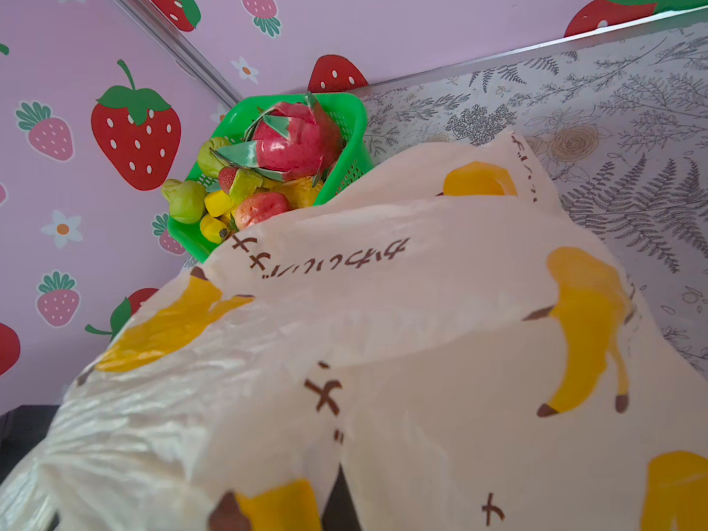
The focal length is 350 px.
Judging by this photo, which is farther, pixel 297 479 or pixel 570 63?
pixel 570 63

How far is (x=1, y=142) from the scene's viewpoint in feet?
1.69

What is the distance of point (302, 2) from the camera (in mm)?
522

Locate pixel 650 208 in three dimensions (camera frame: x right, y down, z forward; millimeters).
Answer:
(232, -42, 305)

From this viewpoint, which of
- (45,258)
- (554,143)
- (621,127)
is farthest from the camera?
(45,258)

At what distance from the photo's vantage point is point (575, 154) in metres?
0.35

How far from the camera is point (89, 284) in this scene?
2.089 feet

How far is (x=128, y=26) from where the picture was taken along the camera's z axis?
0.63 meters

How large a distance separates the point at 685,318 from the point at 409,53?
1.455 feet

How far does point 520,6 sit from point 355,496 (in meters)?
0.51

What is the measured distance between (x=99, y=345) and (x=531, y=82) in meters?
0.83

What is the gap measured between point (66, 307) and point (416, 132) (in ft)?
2.25

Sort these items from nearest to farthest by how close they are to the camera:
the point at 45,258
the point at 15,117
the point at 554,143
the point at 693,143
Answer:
the point at 693,143, the point at 554,143, the point at 15,117, the point at 45,258

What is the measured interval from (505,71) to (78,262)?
75.7 cm

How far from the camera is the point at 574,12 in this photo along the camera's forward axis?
1.341 ft

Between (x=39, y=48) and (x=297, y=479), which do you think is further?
(x=39, y=48)

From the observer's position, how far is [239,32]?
2.028 ft

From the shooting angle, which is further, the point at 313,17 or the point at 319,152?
the point at 313,17

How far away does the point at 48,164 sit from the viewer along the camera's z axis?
0.57 meters

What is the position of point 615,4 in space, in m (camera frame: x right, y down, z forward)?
(0.265, -0.251, 0.389)

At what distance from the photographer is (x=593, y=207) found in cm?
32.7

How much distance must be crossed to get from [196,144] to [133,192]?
17.0cm

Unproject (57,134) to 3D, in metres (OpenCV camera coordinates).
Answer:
(-0.526, -0.218, 0.570)
